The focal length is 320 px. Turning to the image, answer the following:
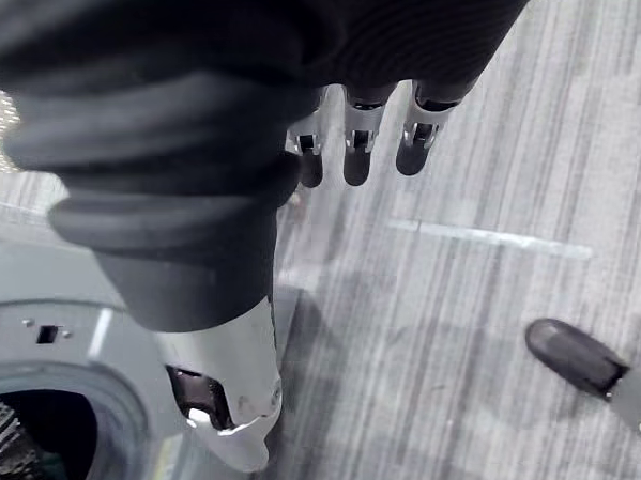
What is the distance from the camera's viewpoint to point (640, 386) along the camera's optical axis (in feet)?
1.263

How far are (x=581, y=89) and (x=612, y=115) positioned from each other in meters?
0.065

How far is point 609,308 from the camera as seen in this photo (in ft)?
1.473

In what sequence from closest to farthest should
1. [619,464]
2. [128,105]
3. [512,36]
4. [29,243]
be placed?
[128,105] → [29,243] → [619,464] → [512,36]

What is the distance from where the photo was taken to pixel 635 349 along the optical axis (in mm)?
426

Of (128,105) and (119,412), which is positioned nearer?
(128,105)

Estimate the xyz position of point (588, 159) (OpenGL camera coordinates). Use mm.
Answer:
(409, 123, -498)

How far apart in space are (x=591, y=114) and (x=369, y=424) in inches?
24.19

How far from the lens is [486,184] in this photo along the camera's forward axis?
0.551 m

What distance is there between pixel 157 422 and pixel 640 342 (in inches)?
25.23

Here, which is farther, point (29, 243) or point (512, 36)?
point (512, 36)

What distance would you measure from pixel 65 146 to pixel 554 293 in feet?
1.923

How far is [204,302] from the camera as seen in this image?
6.1 cm

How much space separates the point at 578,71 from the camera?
0.531 metres

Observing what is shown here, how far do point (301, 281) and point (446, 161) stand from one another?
356 mm

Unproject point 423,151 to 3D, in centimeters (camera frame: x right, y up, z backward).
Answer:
(4.9, 4.2, -15.5)

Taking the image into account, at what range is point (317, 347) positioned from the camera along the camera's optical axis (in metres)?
0.613

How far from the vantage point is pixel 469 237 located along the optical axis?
54.3 cm

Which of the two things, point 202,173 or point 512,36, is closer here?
point 202,173

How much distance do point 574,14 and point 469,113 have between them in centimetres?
22.6

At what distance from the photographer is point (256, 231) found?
0.200 ft

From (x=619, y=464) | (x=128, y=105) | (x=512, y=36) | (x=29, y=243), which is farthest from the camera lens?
(x=512, y=36)

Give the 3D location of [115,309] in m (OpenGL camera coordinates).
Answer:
(-0.209, -0.071, -0.325)
